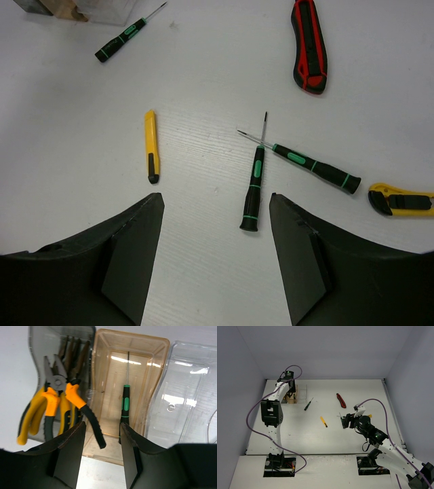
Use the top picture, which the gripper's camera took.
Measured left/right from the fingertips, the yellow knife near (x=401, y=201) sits 18.1 cm to the right.
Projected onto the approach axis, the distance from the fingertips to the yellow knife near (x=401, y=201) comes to 5.9 cm.
